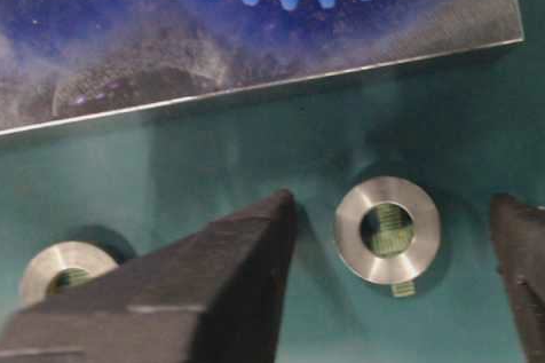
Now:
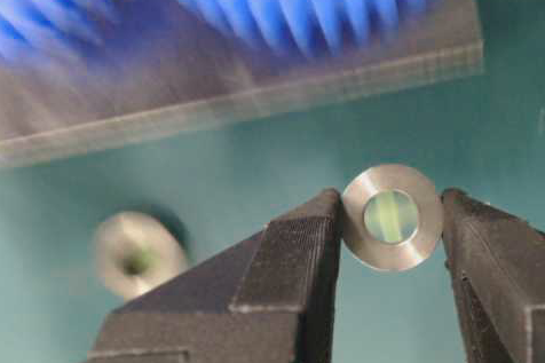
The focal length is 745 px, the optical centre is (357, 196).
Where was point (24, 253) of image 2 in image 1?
out of view
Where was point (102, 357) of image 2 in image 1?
on the gripper
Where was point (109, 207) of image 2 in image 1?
[48, 238]
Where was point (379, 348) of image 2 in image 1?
out of view
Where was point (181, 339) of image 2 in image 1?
on the gripper
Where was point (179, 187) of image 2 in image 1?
[137, 213]
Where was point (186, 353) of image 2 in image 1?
on the gripper
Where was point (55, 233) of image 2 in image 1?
out of view
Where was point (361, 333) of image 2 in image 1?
out of view
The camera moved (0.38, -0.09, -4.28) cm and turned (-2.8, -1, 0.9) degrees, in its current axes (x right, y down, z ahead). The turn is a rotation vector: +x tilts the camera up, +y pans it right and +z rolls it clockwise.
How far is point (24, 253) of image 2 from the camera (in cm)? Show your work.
In image 1: out of view, so can't triangulate
Estimated depth ~ 21.8 cm
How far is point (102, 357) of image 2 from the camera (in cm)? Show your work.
In image 1: it moves with the camera, so can't triangulate
Estimated depth ~ 7.9 cm
